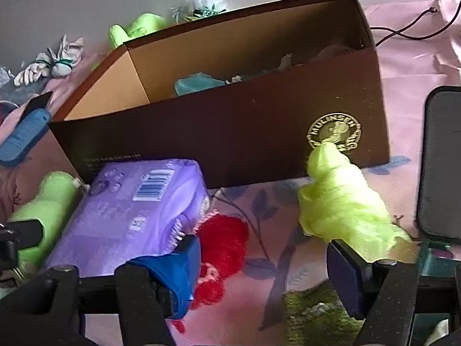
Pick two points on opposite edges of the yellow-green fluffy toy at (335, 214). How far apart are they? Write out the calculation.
Real size ≈ 5.4 cm
Endpoints: (308, 235), (370, 188)
Size in the image = √((370 - 308)² + (235 - 188)²) = 78 px
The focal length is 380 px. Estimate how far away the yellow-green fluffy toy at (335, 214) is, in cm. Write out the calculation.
Depth = focal length × real size / size in the image = 380 × 5.4 / 78 = 26.3 cm
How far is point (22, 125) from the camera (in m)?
0.622
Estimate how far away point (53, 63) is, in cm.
88.0
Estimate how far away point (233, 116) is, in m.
0.300
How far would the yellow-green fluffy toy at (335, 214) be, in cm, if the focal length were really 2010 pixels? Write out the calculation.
Depth = focal length × real size / size in the image = 2010 × 5.4 / 78 = 139.2 cm
